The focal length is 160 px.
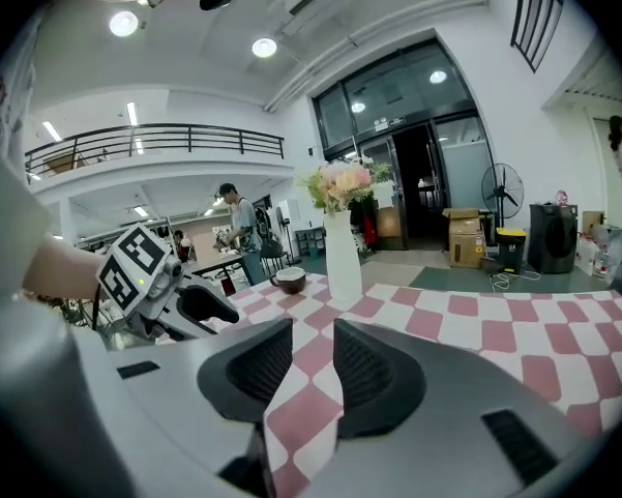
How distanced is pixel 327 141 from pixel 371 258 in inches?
117.98

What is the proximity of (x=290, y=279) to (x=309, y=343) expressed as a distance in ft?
0.777

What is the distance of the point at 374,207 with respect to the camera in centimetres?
324.0

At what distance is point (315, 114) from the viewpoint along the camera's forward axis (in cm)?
328.9

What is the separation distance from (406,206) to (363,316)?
11.001 feet

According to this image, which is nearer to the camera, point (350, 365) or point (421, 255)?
point (350, 365)

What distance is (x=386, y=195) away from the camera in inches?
117.75

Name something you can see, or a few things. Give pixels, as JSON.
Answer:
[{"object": "cardboard box", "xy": [463, 237]}, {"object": "standing fan", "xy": [503, 187]}]

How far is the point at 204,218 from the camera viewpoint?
408.0 cm

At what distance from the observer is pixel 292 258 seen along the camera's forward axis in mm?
3928

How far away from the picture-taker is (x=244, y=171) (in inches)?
121.87

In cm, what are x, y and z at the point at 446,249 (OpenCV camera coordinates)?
(246.7, 1.3, 234.9)

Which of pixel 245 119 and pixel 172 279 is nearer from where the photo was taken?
pixel 172 279

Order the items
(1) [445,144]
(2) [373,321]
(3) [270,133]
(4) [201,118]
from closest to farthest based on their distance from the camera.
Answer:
(2) [373,321], (1) [445,144], (4) [201,118], (3) [270,133]

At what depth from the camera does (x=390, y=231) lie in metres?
3.127

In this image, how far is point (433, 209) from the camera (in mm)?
2602

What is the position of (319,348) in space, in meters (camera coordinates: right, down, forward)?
(0.015, 0.183, 0.264)

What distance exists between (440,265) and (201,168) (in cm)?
442.9
